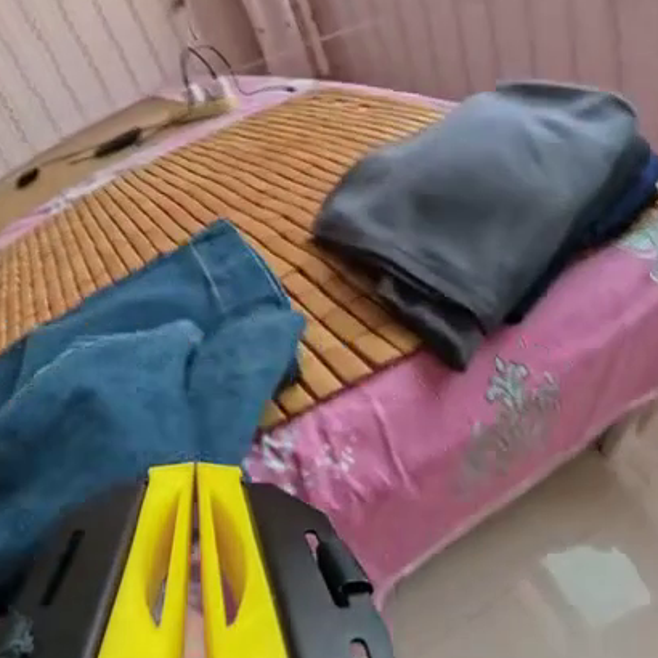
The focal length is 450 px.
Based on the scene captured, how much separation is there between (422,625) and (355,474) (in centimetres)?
55.1

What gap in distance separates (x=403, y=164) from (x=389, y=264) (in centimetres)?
12.8

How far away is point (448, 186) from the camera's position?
1.350 feet

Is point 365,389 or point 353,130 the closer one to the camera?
point 365,389

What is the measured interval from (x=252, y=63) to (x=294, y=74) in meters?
0.23

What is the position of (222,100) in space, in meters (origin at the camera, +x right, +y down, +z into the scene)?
(-0.242, -0.628, 1.163)

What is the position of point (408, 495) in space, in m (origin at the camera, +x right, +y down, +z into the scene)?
(0.068, 0.126, 0.347)

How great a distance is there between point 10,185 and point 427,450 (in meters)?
1.77

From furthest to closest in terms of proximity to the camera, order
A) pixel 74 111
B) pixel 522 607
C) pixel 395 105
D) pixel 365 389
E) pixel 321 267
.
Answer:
pixel 74 111 → pixel 395 105 → pixel 522 607 → pixel 321 267 → pixel 365 389

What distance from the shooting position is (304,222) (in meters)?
0.57

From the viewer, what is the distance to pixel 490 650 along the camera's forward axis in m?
0.63

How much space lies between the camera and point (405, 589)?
0.73 meters

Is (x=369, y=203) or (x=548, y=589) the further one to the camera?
(x=548, y=589)

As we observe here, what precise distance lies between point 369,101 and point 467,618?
1.01 metres

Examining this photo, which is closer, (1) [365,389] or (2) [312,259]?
(1) [365,389]

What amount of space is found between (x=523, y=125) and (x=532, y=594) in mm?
711

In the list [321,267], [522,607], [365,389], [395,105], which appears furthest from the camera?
[395,105]

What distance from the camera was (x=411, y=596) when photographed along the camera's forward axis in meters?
0.72

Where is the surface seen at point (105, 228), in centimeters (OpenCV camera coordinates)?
(-38.2, -19.8, 75.0)

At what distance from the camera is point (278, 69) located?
193.8 cm

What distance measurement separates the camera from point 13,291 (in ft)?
2.20

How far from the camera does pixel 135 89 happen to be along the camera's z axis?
73.34 inches

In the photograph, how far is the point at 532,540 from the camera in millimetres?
771
